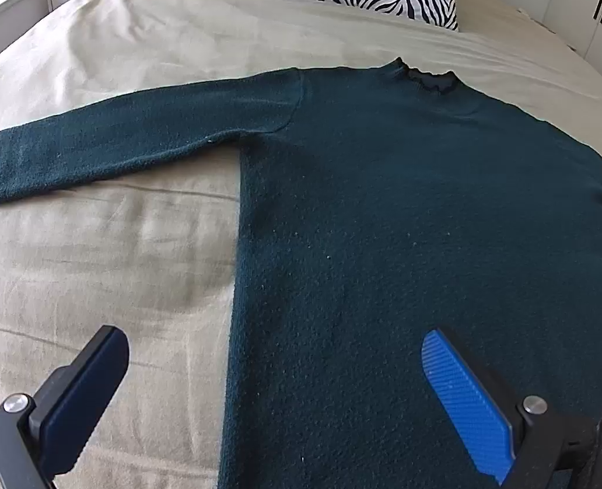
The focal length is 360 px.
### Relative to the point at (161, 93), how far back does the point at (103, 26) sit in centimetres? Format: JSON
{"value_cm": 13.0}

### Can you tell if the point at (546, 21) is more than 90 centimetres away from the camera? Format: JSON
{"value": true}

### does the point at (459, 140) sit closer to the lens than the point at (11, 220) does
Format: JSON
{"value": false}

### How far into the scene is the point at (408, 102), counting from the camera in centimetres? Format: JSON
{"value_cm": 39.7}

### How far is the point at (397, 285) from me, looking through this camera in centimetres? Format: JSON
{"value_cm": 23.8}

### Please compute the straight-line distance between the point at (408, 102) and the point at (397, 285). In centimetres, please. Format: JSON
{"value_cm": 26.3}

